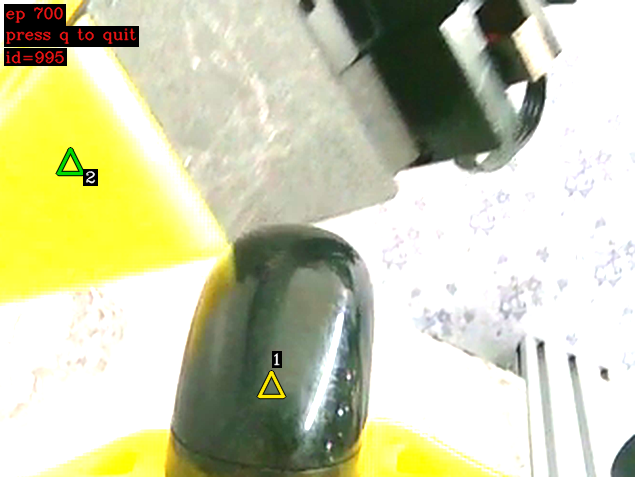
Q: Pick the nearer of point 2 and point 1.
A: point 1
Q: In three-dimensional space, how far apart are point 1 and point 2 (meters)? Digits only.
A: 0.042
